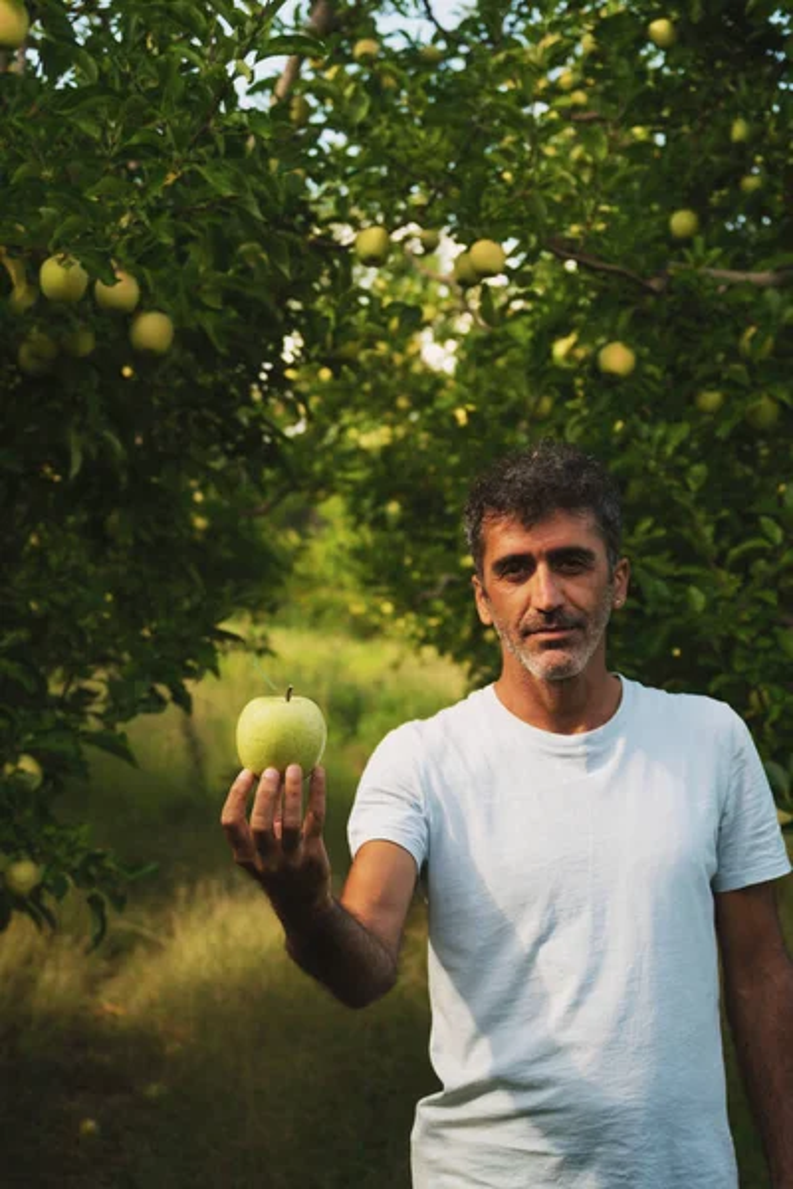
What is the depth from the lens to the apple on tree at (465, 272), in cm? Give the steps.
Edges: (458, 255), (473, 287)
True size across the view ≈ 9.6 cm
Size in the image = √((473 − 458)² + (287 − 255)²) = 35 px
Focal length ≈ 1530 px
Depth = focal length × true size ÷ size in the image = 1530 × 9.6 ÷ 35 = 419.7 cm
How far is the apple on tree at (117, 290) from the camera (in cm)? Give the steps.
Edges: (93, 291), (140, 291)
True size across the view ≈ 11.0 cm
Size in the image = 140 − 93 = 47 px
Depth = focal length × true size ÷ size in the image = 1530 × 11.0 ÷ 47 = 358.1 cm
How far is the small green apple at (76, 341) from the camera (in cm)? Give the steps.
Edges: (61, 343), (95, 343)
True size across the view ≈ 8.4 cm
Size in the image = 95 − 61 = 34 px
Depth = focal length × true size ÷ size in the image = 1530 × 8.4 ÷ 34 = 378.0 cm
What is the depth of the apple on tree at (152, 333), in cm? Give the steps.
Edges: (130, 333), (174, 333)
True size across the view ≈ 10.9 cm
Size in the image = 174 − 130 = 44 px
Depth = focal length × true size ÷ size in the image = 1530 × 10.9 ÷ 44 = 379.0 cm
